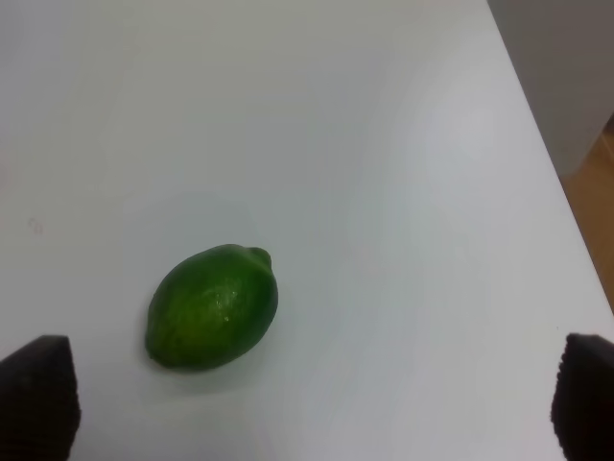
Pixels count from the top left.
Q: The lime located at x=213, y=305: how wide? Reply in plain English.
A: The lime located at x=213, y=305 is roughly 7.7 cm across.
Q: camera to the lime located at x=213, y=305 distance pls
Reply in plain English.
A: The z-distance from the camera to the lime located at x=213, y=305 is 33.5 cm.
